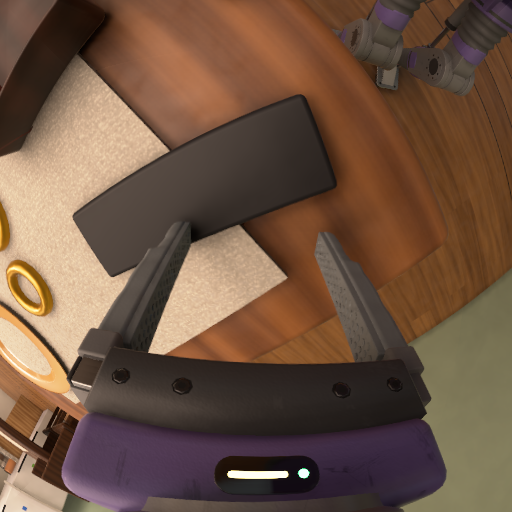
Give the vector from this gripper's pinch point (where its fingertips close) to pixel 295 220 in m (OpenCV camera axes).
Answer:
(0.027, -0.012, 0.006)

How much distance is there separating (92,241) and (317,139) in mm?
168

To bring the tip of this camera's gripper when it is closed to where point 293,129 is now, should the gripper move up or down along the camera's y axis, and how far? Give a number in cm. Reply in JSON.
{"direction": "up", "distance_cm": 5.8}

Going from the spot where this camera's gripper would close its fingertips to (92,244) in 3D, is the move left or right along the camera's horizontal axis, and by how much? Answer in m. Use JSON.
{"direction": "left", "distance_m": 0.121}

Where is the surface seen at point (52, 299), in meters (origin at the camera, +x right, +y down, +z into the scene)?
(-0.209, 0.045, 0.215)

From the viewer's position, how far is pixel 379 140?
144mm

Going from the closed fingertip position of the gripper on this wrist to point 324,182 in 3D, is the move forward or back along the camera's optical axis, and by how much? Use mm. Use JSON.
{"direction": "back", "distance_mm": 21}

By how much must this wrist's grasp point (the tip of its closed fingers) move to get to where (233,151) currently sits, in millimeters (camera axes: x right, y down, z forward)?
(-11, -47, -27)

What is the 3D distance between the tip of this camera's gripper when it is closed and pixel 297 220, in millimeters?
32

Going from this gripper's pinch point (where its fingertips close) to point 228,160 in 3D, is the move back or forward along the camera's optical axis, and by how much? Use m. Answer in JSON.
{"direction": "back", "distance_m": 0.025}

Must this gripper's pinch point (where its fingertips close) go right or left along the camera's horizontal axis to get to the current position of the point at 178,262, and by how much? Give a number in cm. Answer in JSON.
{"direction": "left", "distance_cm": 3.9}

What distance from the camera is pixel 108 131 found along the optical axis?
0.141 m

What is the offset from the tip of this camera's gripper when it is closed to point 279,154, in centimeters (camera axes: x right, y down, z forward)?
(1.4, -4.5, -2.7)

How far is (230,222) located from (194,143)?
0.052 meters

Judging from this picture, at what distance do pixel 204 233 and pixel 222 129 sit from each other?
65 mm

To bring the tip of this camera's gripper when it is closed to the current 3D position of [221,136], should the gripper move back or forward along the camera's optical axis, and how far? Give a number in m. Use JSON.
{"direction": "back", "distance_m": 0.031}

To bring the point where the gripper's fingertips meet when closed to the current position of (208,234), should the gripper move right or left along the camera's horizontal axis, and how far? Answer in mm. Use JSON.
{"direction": "left", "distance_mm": 29}

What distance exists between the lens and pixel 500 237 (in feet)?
3.248

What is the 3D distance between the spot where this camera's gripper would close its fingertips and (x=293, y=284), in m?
0.054

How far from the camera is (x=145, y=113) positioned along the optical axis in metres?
0.142
